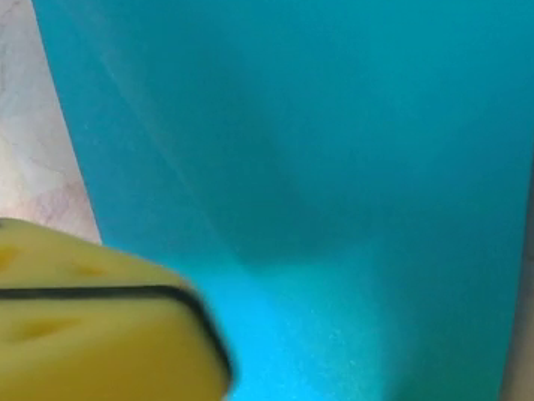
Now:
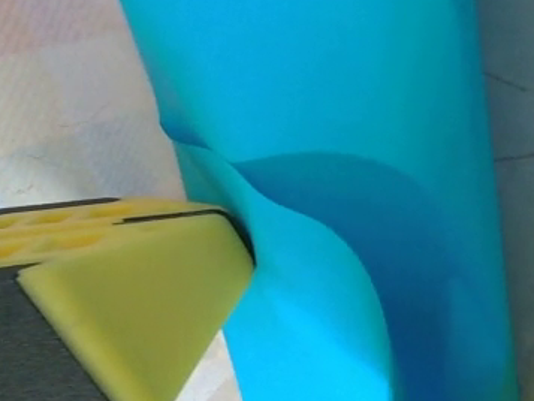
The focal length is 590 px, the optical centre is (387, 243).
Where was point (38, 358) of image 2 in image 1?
out of view
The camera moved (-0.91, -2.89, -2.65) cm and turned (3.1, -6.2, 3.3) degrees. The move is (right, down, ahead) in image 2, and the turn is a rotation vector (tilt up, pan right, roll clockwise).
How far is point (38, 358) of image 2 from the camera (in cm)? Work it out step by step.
In image 1: out of view, so can't triangulate
Depth by eye ~ 9.3 cm
